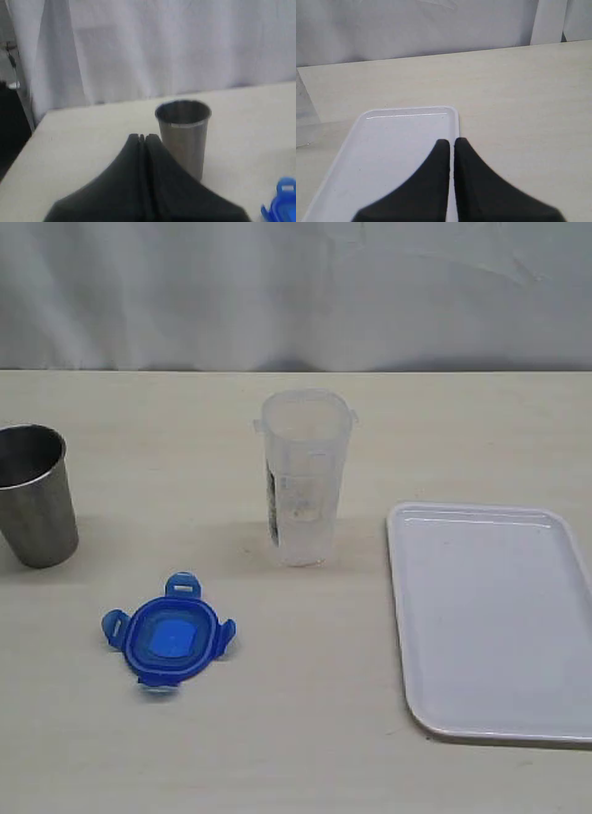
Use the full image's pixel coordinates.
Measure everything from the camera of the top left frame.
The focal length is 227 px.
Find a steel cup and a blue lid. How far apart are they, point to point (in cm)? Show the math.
Steel cup: at (185, 131), depth ≈ 33.5 cm
Blue lid: at (281, 204), depth ≈ 32.7 cm
Offset across the image ≈ 16.8 cm
Depth offset = 33.5 - 32.7 = 0.8 cm
Total distance = sqrt(offset across the image^2 + depth offset^2) = sqrt(16.8^2 + 0.8^2) = 16.8 cm
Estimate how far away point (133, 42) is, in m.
0.64
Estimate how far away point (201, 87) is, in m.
0.73
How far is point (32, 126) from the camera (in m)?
0.69
